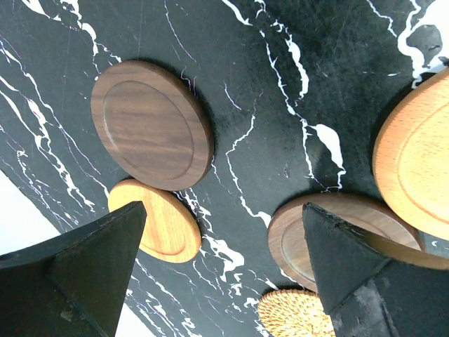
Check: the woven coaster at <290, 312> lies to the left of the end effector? No
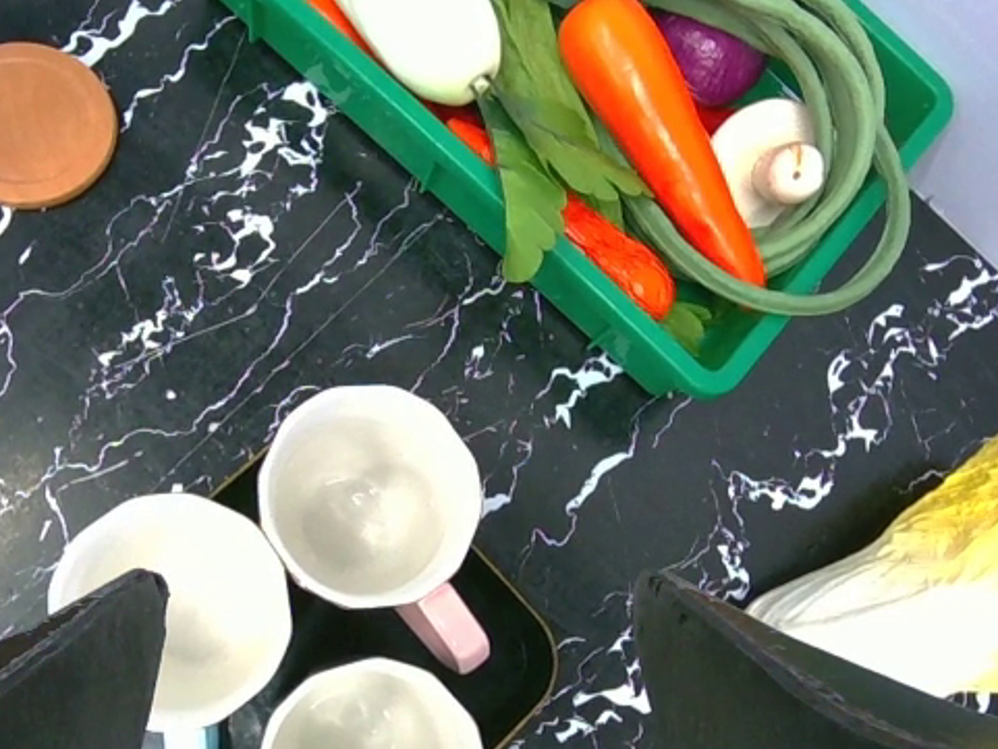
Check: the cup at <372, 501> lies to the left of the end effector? Yes
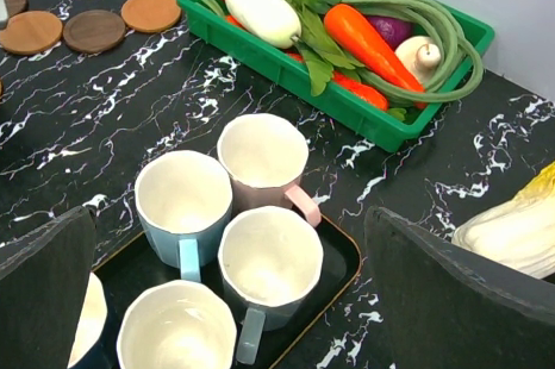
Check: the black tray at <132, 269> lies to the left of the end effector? Yes
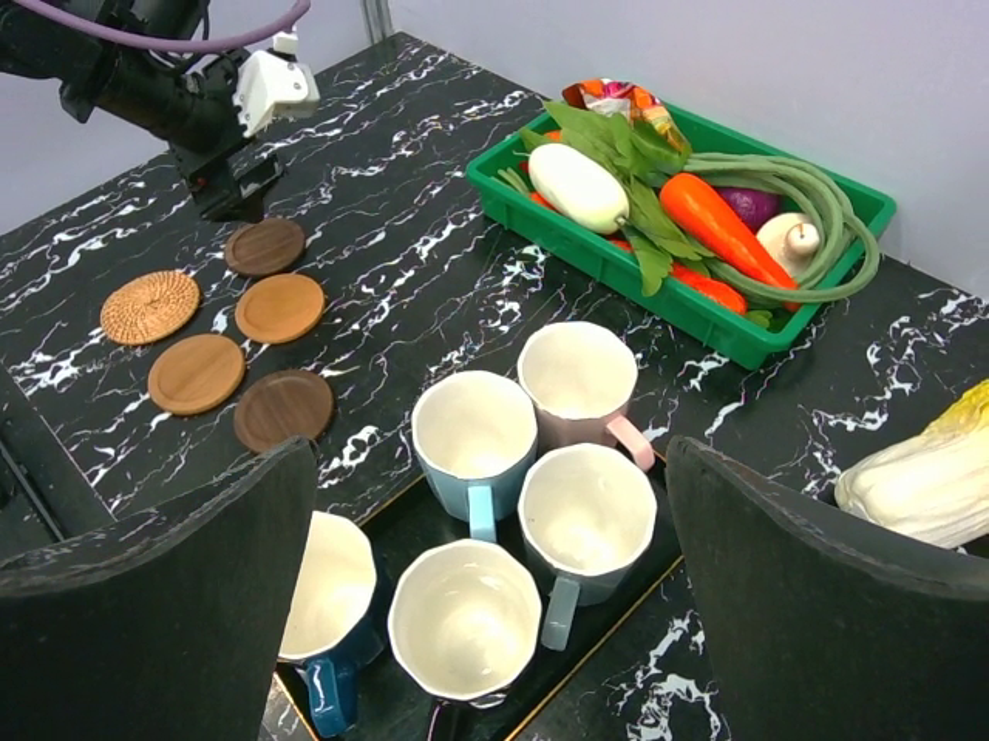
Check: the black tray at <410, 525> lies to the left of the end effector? Yes
